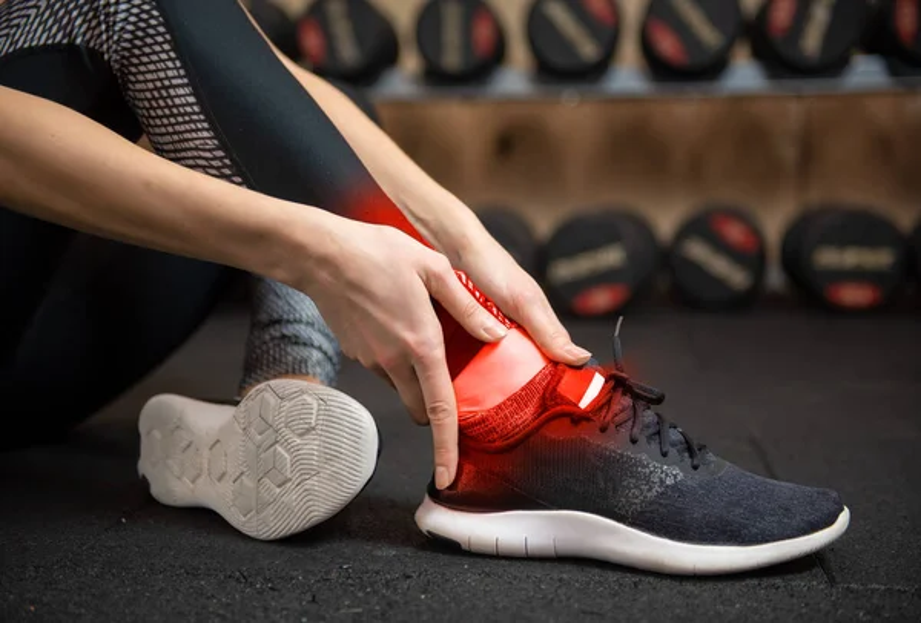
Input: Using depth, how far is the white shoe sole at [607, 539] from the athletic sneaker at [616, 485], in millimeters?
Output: About 34 mm.
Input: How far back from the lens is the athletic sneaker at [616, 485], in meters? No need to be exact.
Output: About 0.89 m.
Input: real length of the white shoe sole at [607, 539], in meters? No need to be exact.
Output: About 0.27 m.
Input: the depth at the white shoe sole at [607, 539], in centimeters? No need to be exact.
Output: About 90 cm.
